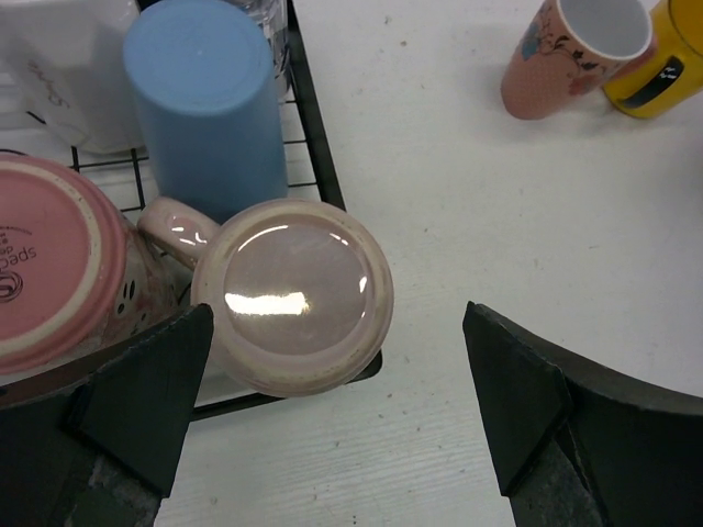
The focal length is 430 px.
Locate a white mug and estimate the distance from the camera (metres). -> (66, 77), 0.218 m
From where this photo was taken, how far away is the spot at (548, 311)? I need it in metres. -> Roughly 0.355 m from the viewpoint.
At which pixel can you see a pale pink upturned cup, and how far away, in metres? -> (294, 294), 0.169 m
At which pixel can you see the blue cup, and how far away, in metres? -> (203, 99), 0.170 m
